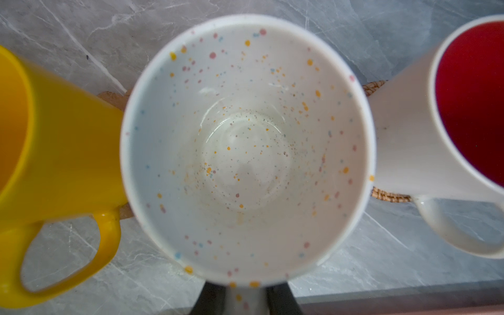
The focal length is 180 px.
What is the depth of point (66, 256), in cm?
16.5
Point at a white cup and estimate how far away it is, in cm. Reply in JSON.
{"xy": [247, 132], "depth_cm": 13.8}
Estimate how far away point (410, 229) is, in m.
0.155
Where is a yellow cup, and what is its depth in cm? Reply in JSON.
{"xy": [60, 127], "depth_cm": 8.0}
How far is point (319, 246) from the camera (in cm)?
6.2
